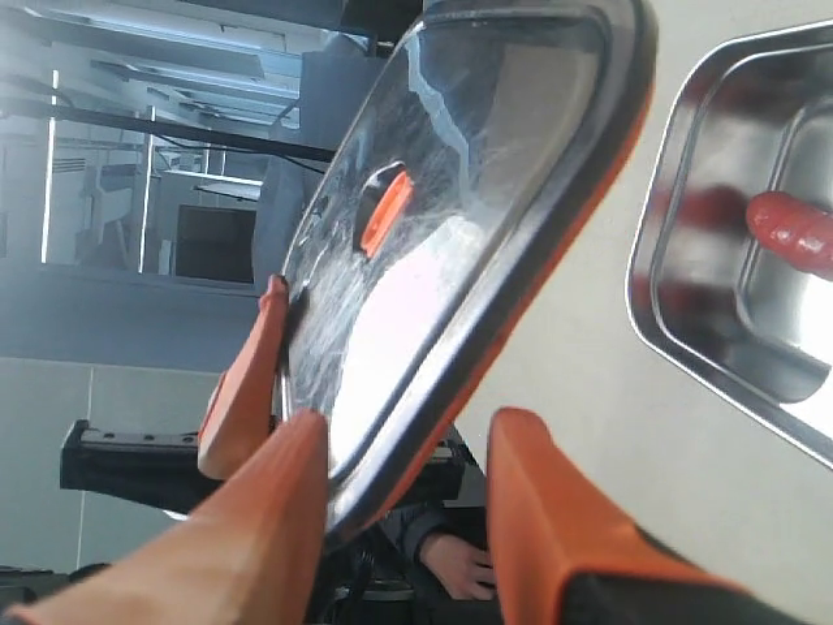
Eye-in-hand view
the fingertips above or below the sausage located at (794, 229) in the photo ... below
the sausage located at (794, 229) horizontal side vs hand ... right
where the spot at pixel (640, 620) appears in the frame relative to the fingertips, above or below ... below
